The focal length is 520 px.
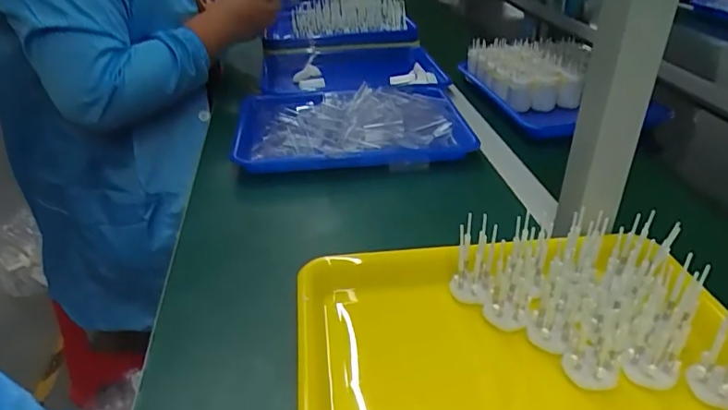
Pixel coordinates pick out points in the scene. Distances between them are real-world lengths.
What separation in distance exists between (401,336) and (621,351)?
0.186 m

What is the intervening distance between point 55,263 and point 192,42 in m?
0.557

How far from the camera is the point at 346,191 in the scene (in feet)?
2.264

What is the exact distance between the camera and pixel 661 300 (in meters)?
0.403

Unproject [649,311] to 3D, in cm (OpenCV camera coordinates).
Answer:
(22.2, 8.3, 40.6)

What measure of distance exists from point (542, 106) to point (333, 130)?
387 mm

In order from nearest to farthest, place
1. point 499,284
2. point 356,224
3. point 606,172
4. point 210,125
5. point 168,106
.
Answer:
point 499,284 < point 606,172 < point 356,224 < point 168,106 < point 210,125

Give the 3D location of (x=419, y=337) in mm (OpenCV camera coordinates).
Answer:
(52, 123, 483)

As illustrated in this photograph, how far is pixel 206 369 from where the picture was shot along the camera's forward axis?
481mm

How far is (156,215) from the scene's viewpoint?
919 mm

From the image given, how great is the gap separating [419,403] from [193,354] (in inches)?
8.59

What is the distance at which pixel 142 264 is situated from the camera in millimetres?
921

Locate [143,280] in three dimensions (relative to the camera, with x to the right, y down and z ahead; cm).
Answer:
(-40.5, 13.8, 95.9)

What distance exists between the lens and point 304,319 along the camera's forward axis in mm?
449

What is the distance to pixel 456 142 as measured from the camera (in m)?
0.726

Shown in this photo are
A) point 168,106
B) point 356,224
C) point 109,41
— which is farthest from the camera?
point 168,106

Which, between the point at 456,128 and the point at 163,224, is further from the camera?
the point at 163,224

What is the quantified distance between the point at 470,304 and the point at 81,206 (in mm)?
766

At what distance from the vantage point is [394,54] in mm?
1091

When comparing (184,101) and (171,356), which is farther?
(184,101)

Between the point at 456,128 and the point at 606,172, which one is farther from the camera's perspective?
the point at 456,128

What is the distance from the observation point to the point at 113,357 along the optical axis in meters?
1.171

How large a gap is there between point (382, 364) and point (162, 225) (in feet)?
1.869
